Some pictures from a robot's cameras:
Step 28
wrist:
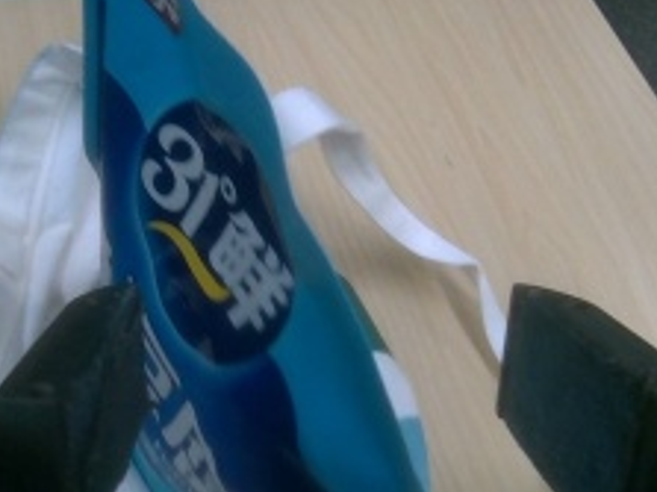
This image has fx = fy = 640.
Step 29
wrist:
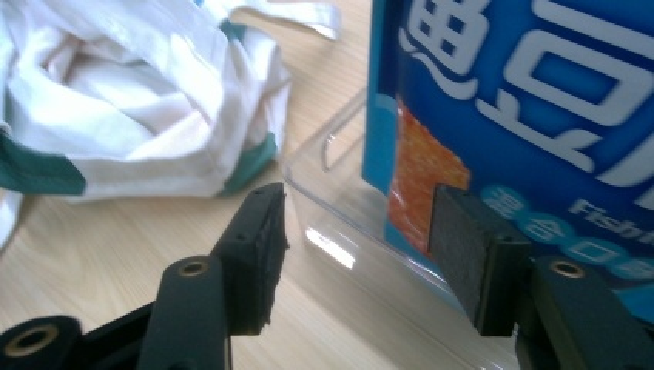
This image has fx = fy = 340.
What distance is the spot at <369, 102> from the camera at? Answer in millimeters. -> 188 mm
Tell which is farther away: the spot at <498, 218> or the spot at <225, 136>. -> The spot at <225, 136>
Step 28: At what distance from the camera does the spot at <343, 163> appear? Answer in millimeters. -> 344 mm
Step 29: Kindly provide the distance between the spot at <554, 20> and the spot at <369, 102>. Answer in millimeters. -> 109 mm
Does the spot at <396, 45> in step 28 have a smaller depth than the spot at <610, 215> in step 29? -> No
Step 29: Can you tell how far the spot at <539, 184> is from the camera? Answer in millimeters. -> 112 mm
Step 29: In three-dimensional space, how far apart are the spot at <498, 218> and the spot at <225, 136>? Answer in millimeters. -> 170 mm
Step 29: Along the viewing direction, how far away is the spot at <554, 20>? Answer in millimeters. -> 86 mm
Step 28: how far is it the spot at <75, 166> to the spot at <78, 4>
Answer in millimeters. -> 181 mm
